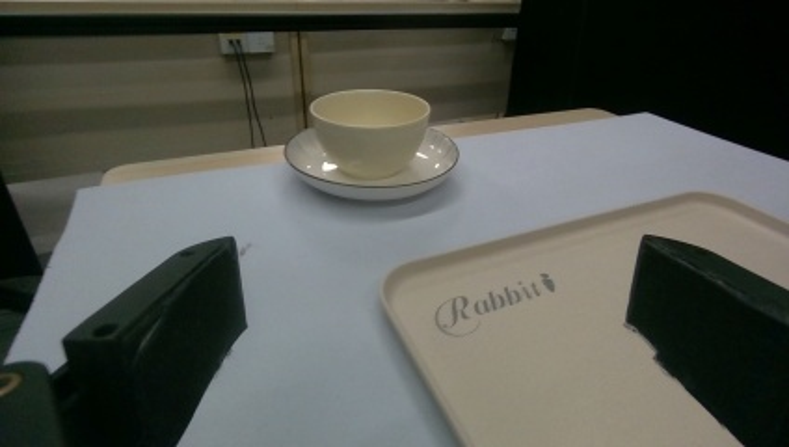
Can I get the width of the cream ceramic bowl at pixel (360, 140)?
10.0 cm.
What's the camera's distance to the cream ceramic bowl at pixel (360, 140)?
36.1 cm.
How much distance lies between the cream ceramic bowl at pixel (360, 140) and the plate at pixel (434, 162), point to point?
9.9 cm.
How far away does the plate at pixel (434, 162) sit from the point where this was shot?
42.7 cm.
